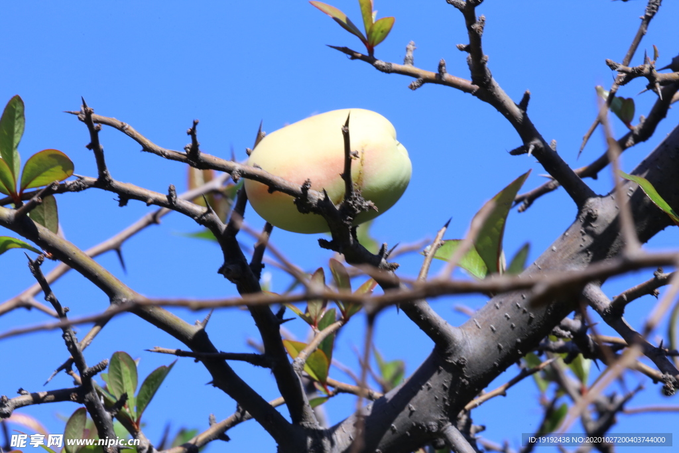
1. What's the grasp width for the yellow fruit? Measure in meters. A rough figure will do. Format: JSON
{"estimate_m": 0.05}
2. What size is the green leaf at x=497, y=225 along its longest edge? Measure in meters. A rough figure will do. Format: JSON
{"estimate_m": 0.05}
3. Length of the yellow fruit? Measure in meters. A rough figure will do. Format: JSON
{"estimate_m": 0.07}
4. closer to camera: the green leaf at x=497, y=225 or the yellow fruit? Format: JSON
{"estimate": "yellow fruit"}
